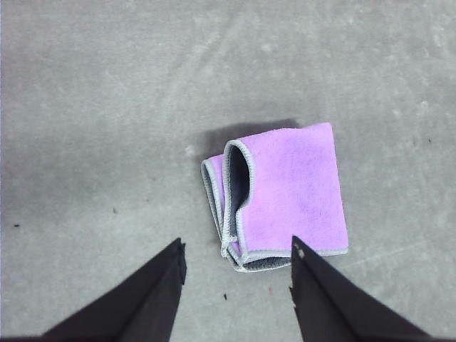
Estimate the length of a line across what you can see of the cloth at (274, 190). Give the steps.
Real size ≈ 12.2 cm
Edge pixels: (262, 133), (289, 259)
Size in pixels = √((289 − 262)² + (259 − 133)²) = 129 px
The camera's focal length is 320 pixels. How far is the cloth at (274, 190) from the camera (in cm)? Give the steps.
Depth = focal length × real size / size in pixels = 320 × 12.2 / 129 = 30.3 cm
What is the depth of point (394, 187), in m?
0.37
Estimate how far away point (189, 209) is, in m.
0.30
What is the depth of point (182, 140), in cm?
31.3
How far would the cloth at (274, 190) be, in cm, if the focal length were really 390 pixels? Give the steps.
Depth = focal length × real size / size in pixels = 390 × 12.2 / 129 = 36.9 cm
